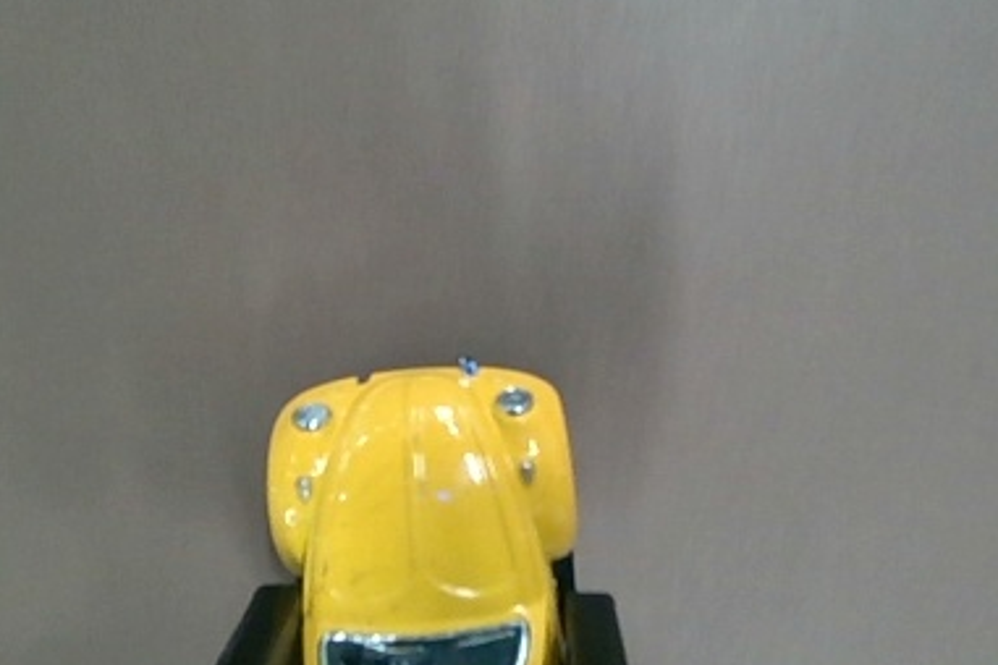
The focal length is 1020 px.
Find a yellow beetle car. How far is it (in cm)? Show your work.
Position in the image: (423, 485)
Opposite edges: (305, 632), (559, 632)
Size in the image = 559 − 305 = 254 px
Real size ≈ 3.6 cm
Distance = focal length × real size ÷ size in the image = 1020 × 3.6 ÷ 254 = 14.5 cm
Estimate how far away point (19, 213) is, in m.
0.173
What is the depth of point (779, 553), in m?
0.178
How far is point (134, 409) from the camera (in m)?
0.175
